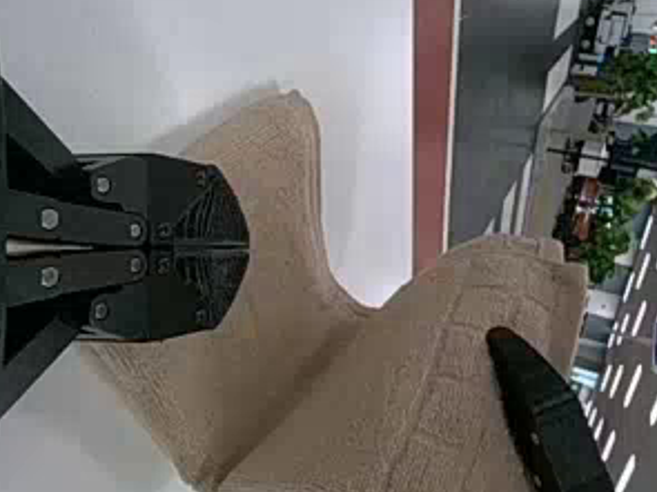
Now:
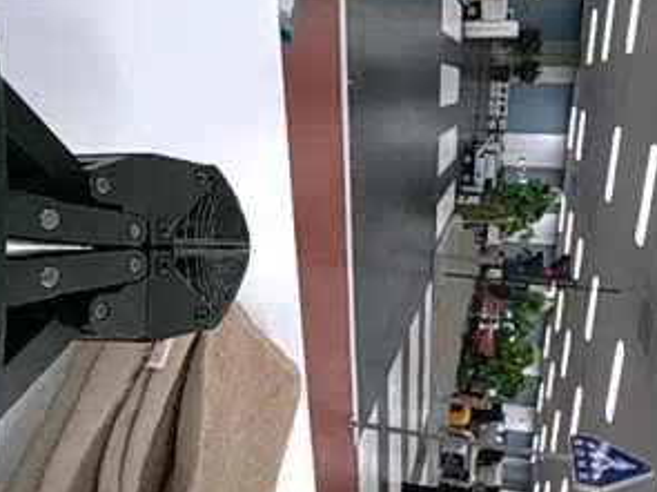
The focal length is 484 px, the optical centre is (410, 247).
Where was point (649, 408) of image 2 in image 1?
out of view
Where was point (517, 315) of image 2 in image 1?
[619, 201]
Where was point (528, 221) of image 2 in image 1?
[650, 98]
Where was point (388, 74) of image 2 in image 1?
out of view
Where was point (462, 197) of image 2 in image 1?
[577, 66]
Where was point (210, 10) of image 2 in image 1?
out of view
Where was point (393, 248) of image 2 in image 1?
[496, 115]
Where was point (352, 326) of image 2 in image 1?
[448, 190]
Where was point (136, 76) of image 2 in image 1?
out of view
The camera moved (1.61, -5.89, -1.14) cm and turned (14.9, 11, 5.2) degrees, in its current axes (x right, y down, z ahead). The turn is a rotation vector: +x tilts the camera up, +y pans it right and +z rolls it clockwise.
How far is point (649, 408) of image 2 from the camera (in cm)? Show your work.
Match in image 1: out of view, so can't triangulate
Estimated depth ≈ 523.9 cm
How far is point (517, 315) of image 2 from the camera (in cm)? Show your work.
Match in image 1: (619, 201)
Lens distortion: small
Without the rotation = (619, 201) rotated by (-14.9, -11, -5.2) degrees = (517, 313)
Parallax in y = 313 - 315 = -2 px, too small to triangulate
Estimated depth ≈ 1219.9 cm
